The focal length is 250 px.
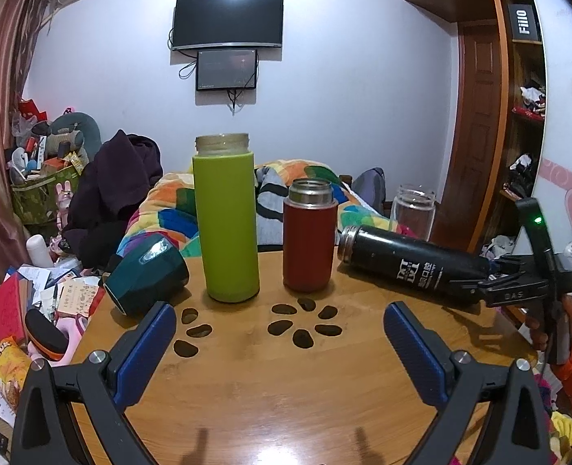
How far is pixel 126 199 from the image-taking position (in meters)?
0.746

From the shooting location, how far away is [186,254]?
0.522 meters

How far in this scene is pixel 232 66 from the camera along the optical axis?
1.348m

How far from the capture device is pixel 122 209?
29.04 inches

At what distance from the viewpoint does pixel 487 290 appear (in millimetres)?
192

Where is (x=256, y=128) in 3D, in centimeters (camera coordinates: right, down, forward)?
(-20.3, -73.6, 165.1)

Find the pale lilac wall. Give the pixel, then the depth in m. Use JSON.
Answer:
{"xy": [342, 91], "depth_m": 1.641}

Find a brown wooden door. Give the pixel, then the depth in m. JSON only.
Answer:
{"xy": [472, 140], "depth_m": 1.714}

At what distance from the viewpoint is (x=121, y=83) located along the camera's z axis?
123.4 cm

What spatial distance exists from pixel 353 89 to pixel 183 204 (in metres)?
1.584

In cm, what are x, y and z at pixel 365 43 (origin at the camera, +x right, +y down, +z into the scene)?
(63.0, -147.0, 147.1)

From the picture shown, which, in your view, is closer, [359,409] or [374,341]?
[359,409]

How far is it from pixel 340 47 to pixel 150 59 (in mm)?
1371

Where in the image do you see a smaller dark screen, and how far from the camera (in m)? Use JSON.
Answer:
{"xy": [226, 69], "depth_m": 1.349}

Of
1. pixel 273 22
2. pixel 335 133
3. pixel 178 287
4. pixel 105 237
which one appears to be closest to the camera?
pixel 178 287

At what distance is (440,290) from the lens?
265 mm

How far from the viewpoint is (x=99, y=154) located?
726mm

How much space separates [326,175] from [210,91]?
109.5 centimetres

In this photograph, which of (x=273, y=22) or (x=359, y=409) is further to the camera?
(x=273, y=22)

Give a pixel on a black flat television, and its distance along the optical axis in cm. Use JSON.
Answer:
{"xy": [227, 21], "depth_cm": 117.5}

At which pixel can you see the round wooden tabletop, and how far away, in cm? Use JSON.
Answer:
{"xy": [272, 397], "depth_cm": 16.6}

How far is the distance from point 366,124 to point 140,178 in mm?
1682
